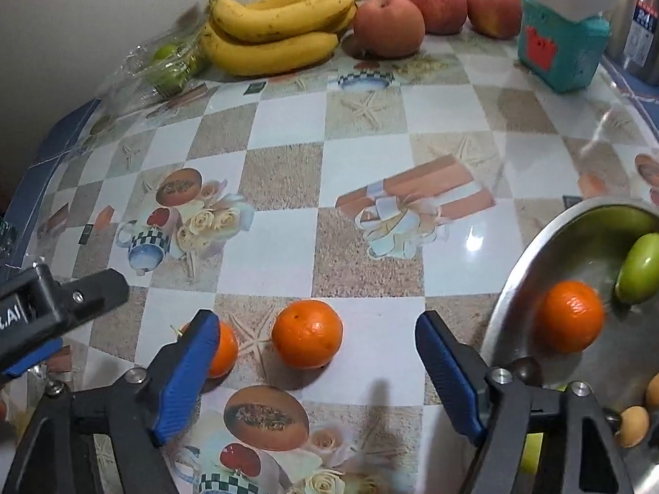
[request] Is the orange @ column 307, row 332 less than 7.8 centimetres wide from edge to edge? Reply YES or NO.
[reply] YES
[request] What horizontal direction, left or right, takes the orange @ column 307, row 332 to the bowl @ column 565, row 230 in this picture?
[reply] right
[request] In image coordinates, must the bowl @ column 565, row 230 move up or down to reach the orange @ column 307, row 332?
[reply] down
